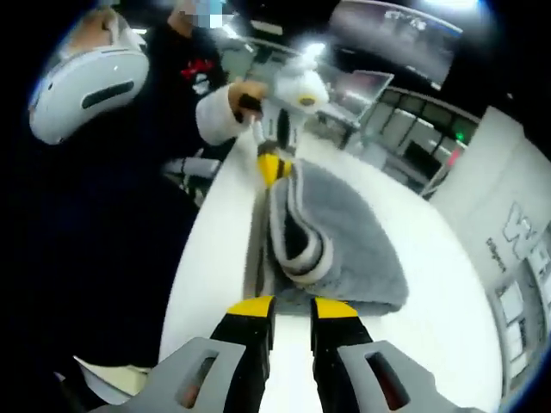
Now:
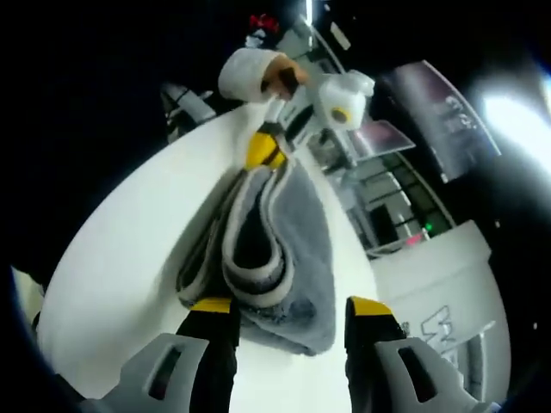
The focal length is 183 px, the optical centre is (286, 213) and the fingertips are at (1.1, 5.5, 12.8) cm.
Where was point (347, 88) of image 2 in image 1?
[295, 75]
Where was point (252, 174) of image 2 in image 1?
[273, 190]
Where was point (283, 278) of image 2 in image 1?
[323, 253]
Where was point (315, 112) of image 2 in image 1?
[289, 111]
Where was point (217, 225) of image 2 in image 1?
[268, 240]
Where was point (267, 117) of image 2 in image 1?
[257, 140]
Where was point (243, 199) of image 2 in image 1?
[275, 212]
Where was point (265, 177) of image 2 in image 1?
[284, 187]
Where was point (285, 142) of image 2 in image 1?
[282, 151]
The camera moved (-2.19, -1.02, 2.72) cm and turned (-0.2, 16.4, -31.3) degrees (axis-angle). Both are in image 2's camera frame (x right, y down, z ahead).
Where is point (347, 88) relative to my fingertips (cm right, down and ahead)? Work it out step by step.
In image 1: (295, 75)
Lens distortion: too large to triangulate
Estimated depth ≈ 17.8 cm
Right of the camera ≈ 7.5 cm
Down from the camera ≈ -15.5 cm
From the fingertips = (right, down, depth) - fingertips = (7.5, -15.5, 17.8) - (1.1, 5.5, 12.8) = (6.4, -21.0, 5.0) cm
Would closing now pinch that exact spot? no
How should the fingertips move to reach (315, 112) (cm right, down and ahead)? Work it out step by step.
In image 1: (289, 111)
Lens distortion: too large to triangulate
Estimated depth ≈ 22.8 cm
Right of the camera ≈ 4.1 cm
Down from the camera ≈ -14.4 cm
From the fingertips = (right, down, depth) - fingertips = (4.1, -14.4, 22.8) - (1.1, 5.5, 12.8) = (3.0, -19.9, 10.0) cm
Would closing now pinch that exact spot? no
